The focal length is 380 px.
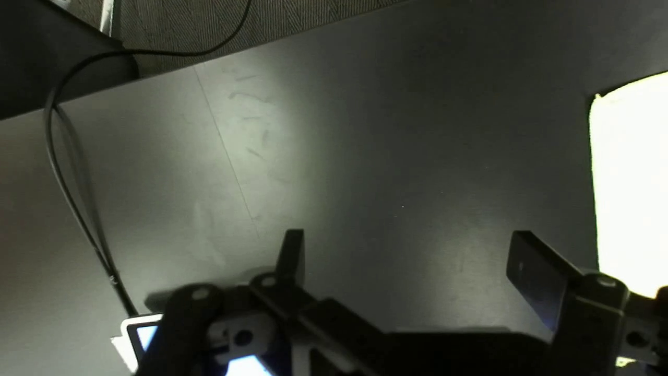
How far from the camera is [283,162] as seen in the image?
47.9cm

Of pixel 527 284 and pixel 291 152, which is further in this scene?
pixel 291 152

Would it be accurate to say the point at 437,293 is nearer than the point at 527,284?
No

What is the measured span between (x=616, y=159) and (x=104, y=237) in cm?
69.1

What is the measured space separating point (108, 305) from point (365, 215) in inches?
19.42

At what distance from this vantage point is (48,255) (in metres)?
0.64

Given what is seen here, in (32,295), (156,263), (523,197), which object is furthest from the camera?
(32,295)

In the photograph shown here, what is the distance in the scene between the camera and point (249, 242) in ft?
1.79

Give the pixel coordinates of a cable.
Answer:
(52, 157)

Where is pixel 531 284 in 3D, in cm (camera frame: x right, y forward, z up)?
(7.2, 14.2, -3.5)

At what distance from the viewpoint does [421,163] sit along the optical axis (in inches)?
17.49

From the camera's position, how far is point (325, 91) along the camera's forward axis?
1.409 feet

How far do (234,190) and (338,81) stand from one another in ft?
0.67

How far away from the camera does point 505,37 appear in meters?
0.37

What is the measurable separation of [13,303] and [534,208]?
89.5 centimetres

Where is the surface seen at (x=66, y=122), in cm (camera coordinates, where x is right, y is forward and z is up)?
(-36.4, 51.6, 9.0)

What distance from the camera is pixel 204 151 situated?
495mm

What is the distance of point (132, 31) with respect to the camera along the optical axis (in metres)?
1.21
